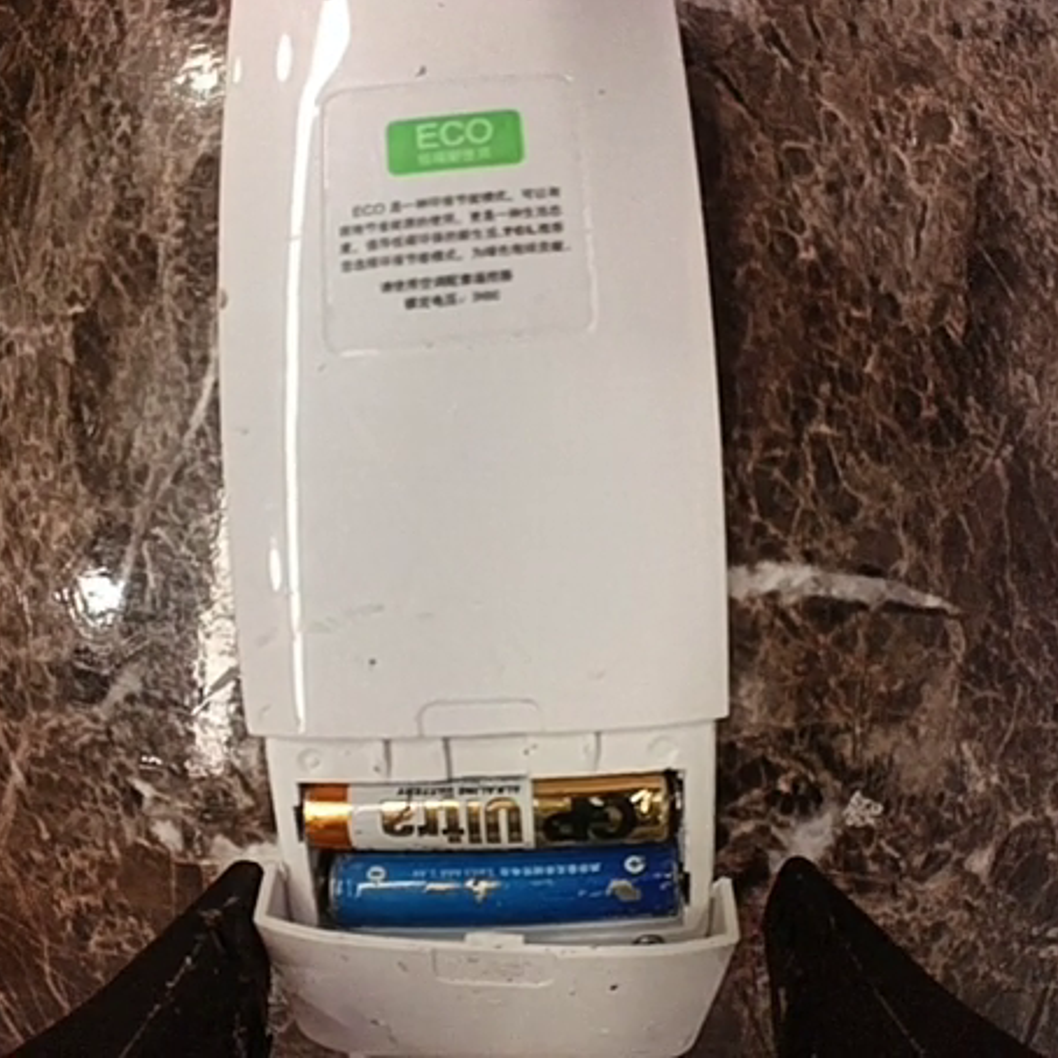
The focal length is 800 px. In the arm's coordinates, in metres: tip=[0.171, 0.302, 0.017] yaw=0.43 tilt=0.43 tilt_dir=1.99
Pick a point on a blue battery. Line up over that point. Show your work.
Blue battery: pixel (588, 884)
Going straight down, the gripper lands at: (519, 906)
Gap right in the picture ≈ 0.008 m
Gap up in the picture ≈ 0.007 m
Picture right, in the arm's axes = (cos(yaw), sin(yaw)) = (cos(0.43), sin(0.43)) = (0.909, 0.417)
Picture up, in the arm's axes = (-sin(yaw), cos(yaw)) = (-0.417, 0.909)
Move = gap right × picture right + gap up × picture up = 0.008 × (0.909, 0.417) + 0.007 × (-0.417, 0.909) = (0.004, 0.010) m
Target = tip + move = (0.171, 0.302) + (0.004, 0.010) = (0.175, 0.312) m
Length of the move = √(0.004² + 0.010²) = 0.011 m
Lined up to begin with (within 0.02 m)? 0.011 < 0.02, so yes
